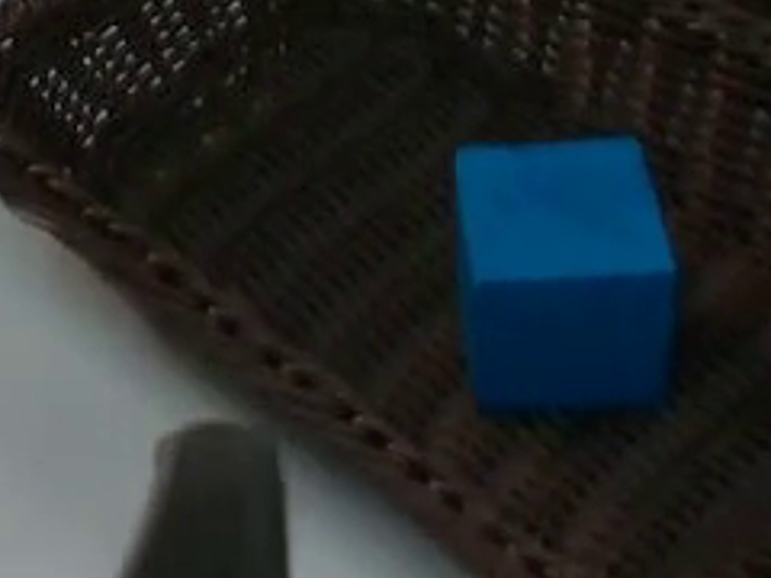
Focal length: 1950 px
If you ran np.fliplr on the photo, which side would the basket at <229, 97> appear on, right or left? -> right
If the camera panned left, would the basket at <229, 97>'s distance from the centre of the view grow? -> no
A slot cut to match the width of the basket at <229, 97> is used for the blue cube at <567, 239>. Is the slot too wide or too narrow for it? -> too wide
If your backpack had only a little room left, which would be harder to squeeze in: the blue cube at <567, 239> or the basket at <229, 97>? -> the basket
